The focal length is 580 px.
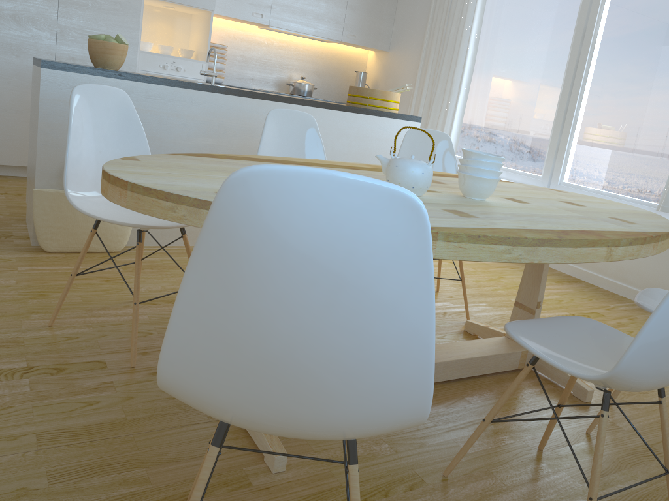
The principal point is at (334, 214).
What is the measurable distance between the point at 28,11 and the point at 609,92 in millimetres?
4249

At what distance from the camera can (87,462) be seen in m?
1.46

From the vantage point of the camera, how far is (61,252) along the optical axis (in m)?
2.97

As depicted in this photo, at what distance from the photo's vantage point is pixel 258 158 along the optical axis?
2.13 meters

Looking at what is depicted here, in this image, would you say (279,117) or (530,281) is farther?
(279,117)

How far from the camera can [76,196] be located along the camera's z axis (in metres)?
2.06

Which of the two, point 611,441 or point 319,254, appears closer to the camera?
point 319,254

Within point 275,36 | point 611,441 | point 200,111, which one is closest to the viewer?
point 611,441

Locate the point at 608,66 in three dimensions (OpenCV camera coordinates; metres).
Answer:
(1.94, -1.04, 4.09)

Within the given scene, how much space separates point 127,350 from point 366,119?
231 centimetres

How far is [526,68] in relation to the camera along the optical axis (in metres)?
4.71

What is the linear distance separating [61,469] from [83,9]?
395 cm

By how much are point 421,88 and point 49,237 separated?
3.75 meters

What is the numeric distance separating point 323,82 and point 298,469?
5177 mm

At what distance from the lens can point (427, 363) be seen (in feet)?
2.81

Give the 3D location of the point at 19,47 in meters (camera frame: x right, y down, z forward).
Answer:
(-2.34, -1.24, 4.29)

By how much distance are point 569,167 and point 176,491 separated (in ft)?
12.4

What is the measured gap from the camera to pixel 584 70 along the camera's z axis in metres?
4.21

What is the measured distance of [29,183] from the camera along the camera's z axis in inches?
128

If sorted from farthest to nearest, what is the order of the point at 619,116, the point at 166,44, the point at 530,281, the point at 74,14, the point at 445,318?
the point at 166,44
the point at 74,14
the point at 619,116
the point at 445,318
the point at 530,281

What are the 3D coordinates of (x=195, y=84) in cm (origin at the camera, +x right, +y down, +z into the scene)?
(-78, -72, 322)

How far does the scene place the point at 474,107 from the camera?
17.0 ft

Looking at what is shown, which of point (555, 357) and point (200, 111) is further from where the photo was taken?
point (200, 111)
